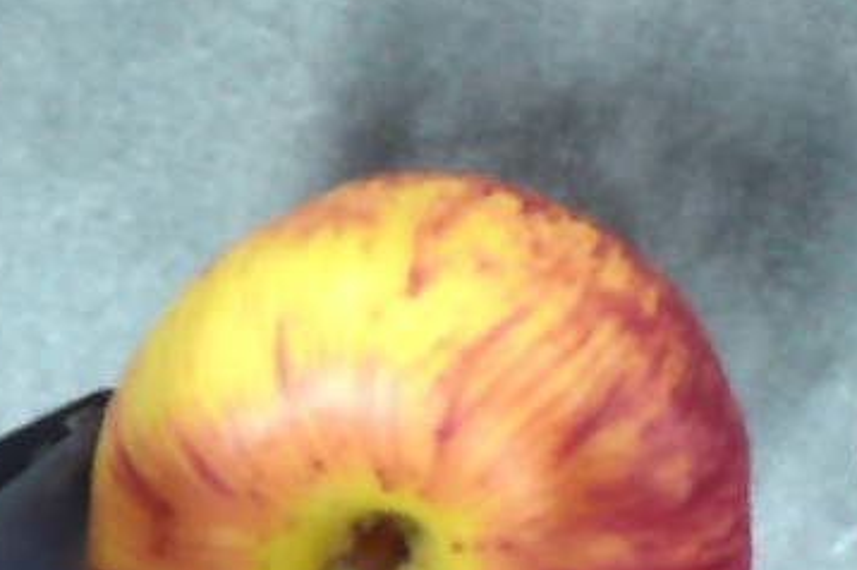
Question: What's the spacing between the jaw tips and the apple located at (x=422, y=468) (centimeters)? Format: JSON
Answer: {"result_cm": 3.7}

